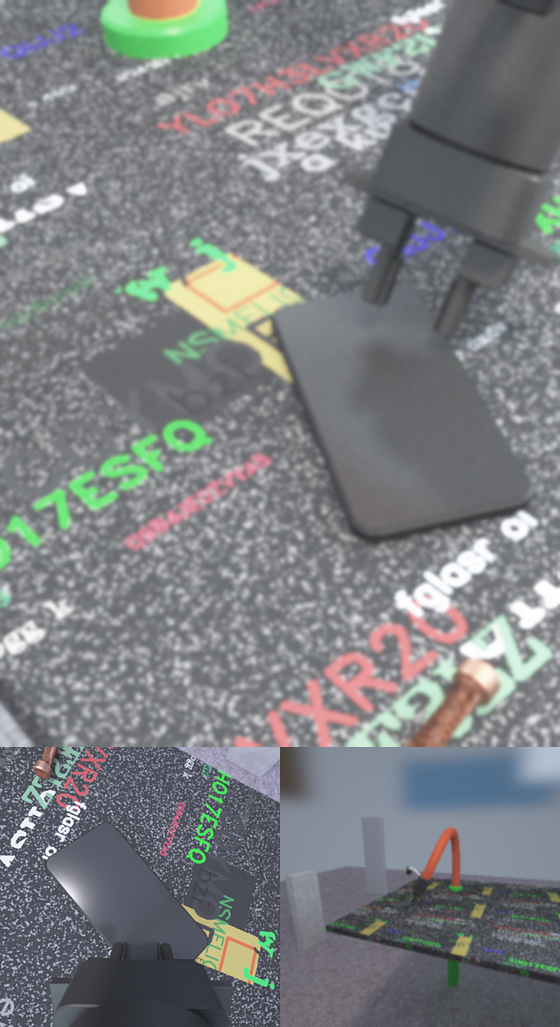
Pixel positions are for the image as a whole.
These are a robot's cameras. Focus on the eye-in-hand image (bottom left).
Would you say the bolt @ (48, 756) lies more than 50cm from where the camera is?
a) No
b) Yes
a

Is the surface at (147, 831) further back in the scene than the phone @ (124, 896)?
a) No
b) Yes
b

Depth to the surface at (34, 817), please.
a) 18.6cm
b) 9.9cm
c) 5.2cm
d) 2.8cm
a

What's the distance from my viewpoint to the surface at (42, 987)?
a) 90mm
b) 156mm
b

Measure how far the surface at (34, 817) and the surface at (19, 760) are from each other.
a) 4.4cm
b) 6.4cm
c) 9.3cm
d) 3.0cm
b

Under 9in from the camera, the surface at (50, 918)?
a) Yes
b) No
a

